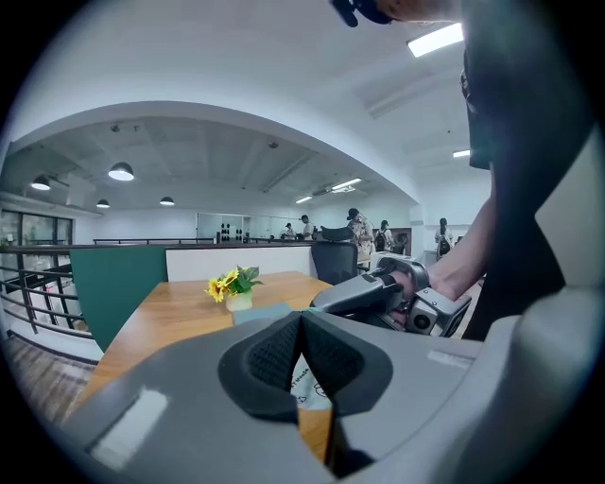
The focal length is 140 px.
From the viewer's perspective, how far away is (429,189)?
10.480ft

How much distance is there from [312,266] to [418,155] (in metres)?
3.796

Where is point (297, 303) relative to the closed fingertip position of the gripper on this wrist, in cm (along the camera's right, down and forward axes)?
(-3.1, 22.3, 48.0)

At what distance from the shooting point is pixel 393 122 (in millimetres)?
1794

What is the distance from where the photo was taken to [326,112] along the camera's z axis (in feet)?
4.877

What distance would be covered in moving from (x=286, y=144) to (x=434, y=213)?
441.2 centimetres

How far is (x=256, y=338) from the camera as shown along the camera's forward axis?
65 millimetres

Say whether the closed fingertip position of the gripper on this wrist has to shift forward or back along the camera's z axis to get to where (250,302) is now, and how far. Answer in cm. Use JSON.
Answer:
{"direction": "forward", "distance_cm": 42.7}

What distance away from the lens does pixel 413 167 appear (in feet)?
10.383

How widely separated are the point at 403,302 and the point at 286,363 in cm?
14.9

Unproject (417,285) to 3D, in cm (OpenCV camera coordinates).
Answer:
(13.0, 5.0, 13.2)

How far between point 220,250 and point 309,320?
947 mm

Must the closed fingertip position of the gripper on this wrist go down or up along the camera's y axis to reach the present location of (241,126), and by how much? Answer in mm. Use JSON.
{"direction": "up", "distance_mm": 1203}

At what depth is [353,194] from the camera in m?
5.058

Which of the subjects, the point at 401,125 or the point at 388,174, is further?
the point at 388,174

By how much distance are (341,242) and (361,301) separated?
1272mm

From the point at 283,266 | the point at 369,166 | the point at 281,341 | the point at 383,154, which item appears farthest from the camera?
the point at 383,154

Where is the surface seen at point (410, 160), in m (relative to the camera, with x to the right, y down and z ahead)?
(2.800, -2.093, 2.867)

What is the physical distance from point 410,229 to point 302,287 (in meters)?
4.466

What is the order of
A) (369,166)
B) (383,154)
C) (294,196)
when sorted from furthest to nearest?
(294,196)
(383,154)
(369,166)

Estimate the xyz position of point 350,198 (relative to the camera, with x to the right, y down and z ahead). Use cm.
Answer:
(179.7, -158.3, 510.7)

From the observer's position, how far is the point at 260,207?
5133 millimetres

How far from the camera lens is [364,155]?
1955mm

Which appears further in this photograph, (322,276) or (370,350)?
(322,276)

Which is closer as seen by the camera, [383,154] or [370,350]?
[370,350]

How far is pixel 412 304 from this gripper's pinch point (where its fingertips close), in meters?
0.116

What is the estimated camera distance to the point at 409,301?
138mm
